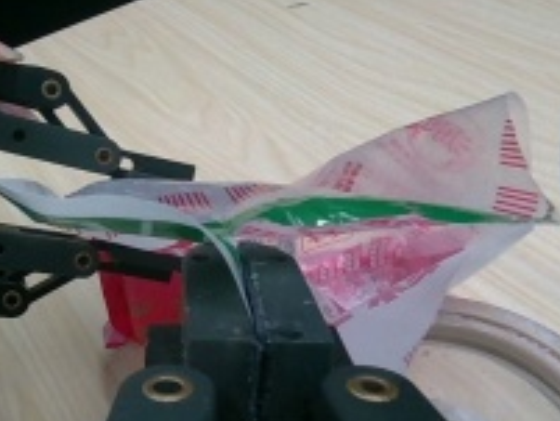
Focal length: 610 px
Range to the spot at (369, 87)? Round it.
40 cm
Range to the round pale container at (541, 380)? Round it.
15 cm
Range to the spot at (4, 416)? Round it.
23 cm
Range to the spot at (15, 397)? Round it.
24 cm
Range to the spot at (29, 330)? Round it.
27 cm
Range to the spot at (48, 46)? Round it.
47 cm
